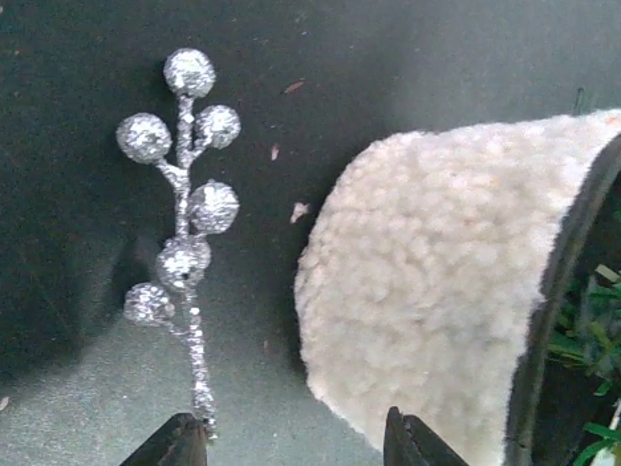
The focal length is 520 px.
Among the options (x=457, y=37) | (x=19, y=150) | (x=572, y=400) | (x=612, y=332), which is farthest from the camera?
(x=457, y=37)

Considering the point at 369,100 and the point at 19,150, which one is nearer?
the point at 19,150

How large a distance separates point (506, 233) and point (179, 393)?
3.18 inches

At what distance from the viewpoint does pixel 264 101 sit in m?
0.123

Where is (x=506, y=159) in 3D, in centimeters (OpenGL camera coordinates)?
(4.2, 1.5, -11.3)

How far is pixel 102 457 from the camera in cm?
10.8

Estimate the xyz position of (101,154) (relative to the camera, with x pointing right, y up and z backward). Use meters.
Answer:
(-0.039, 0.015, -0.097)

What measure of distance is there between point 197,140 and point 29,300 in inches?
1.75

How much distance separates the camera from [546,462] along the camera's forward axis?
138 mm

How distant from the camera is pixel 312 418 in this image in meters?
0.161

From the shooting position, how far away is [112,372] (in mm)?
106

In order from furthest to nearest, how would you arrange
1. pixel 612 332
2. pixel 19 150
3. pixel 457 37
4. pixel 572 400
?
pixel 457 37 → pixel 572 400 → pixel 612 332 → pixel 19 150

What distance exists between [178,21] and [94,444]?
8.8 centimetres

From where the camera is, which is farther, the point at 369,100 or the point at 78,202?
the point at 369,100

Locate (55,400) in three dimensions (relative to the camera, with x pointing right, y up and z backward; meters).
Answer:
(-0.050, -0.033, -0.098)

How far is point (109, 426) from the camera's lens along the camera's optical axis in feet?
0.355

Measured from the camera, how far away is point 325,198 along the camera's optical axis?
145mm

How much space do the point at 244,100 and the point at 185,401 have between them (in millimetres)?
72

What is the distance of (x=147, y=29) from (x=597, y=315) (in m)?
0.115

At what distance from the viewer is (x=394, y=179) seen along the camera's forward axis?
12.9 centimetres

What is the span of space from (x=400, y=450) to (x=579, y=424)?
0.086 m

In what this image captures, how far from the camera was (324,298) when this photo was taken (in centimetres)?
13.2

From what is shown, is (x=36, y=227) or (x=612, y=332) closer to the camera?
(x=36, y=227)
